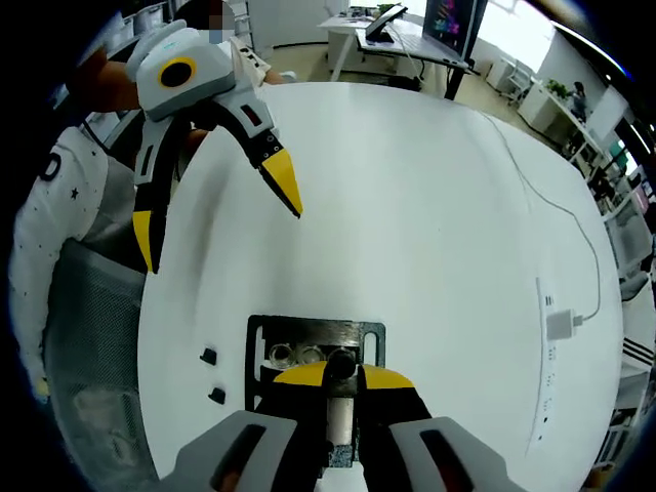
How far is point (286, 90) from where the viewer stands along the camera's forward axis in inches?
14.22

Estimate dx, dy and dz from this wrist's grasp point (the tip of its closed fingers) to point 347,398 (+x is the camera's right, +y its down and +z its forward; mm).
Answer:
(4, 53, 30)

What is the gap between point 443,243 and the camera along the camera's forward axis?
241 millimetres

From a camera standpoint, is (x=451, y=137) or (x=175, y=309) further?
(x=451, y=137)

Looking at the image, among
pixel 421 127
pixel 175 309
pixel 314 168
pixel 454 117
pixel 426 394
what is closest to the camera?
pixel 426 394

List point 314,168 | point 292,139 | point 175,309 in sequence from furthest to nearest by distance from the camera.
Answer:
1. point 292,139
2. point 314,168
3. point 175,309

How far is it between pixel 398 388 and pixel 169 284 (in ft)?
0.912

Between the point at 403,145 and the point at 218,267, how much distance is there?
1.032 feet

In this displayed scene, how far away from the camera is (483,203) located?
0.266m

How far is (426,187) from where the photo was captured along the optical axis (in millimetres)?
269

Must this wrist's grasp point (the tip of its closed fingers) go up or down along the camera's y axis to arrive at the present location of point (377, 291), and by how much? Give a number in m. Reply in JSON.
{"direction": "up", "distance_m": 0.030}

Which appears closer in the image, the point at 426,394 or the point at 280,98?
the point at 426,394

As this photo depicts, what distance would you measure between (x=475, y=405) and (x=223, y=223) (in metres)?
0.378

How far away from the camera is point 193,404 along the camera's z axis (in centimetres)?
16.9

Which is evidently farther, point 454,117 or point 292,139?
point 454,117

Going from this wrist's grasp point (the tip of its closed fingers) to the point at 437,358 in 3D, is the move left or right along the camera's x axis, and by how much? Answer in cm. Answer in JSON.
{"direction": "right", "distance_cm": 10.0}

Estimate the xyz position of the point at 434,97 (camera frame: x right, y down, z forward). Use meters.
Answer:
(0.227, -0.385, 0.371)

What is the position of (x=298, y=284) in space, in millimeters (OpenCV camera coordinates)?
(-40, 25, 222)

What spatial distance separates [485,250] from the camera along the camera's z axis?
0.785 feet

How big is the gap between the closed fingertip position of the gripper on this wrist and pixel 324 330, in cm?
4.3

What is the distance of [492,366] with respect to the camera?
18.9 centimetres

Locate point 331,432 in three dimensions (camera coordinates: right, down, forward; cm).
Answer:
(-0.6, 15.1, 14.8)

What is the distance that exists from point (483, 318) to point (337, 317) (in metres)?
0.172

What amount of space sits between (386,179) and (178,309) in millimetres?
312

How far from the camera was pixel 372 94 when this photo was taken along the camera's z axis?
0.356m

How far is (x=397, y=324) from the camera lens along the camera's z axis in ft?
0.687

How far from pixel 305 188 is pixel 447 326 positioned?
234mm
